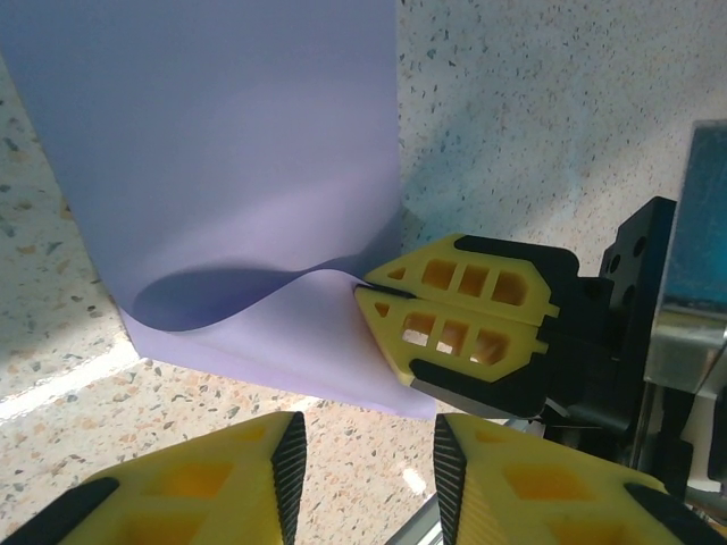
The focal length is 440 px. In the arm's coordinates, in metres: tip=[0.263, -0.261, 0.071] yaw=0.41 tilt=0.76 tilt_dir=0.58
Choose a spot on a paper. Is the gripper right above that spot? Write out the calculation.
Paper: pixel (218, 135)
Spot straight below the gripper: (248, 343)
Offset right in the image ≈ 0.001 m
Offset up in the image ≈ 0.058 m
Image right, in the arm's axes = (cos(yaw), sin(yaw)) = (cos(0.41), sin(0.41)) = (0.917, 0.399)
Image up, in the arm's axes = (-sin(yaw), cos(yaw)) = (-0.399, 0.917)
Move = offset right × image right + offset up × image up = 0.001 × (0.917, 0.399) + 0.058 × (-0.399, 0.917) = (-0.022, 0.054) m
Target = tip + move = (0.263, -0.261) + (-0.022, 0.054) = (0.241, -0.207) m
Distance to move = √((-0.022)² + 0.054²) = 0.058 m
Lined up (within 0.02 m)? 0.058 ≥ 0.02, so no
